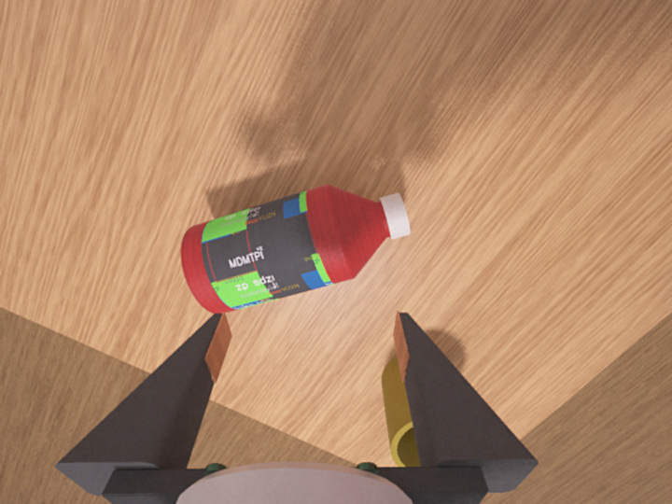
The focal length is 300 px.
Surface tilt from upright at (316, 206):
40°
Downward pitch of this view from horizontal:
69°
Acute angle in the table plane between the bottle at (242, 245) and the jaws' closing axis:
17°
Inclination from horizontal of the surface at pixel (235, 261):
17°
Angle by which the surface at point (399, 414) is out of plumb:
0°
